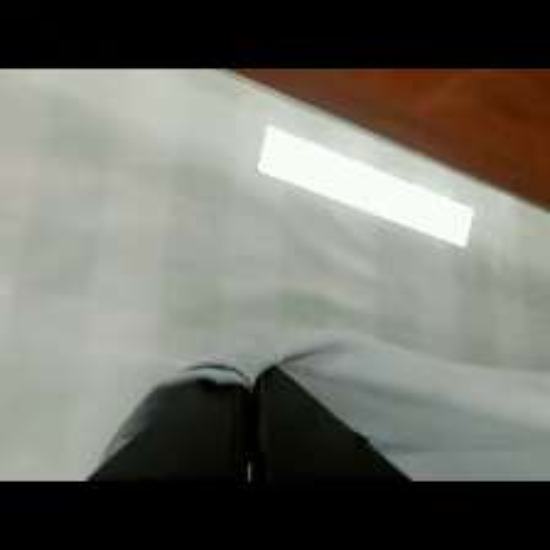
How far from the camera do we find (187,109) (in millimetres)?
385

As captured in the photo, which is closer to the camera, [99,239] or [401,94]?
[99,239]

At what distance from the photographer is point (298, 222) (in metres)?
0.404

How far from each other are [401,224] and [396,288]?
53 millimetres

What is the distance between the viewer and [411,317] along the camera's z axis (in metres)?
0.429

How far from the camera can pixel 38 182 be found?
326 mm

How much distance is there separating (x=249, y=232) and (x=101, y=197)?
96 millimetres

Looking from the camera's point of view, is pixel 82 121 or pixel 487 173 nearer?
pixel 82 121

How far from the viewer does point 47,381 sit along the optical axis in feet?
0.989

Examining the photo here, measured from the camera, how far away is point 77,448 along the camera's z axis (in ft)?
0.984

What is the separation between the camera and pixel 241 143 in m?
0.398

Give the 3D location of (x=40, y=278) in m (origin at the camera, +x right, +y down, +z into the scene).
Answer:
(-0.115, -0.003, 0.313)

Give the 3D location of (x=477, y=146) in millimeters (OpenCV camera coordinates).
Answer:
(191, -120, 509)

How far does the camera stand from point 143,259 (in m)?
0.344

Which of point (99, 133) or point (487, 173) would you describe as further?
point (487, 173)

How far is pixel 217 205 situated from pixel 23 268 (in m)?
0.125

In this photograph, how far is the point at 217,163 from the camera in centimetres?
38.5

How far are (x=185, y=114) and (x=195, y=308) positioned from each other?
0.424 ft

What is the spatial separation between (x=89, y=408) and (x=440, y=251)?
11.50 inches

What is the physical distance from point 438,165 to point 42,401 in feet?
1.170

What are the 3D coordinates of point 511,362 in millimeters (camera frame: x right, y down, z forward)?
(202, 62, 467)
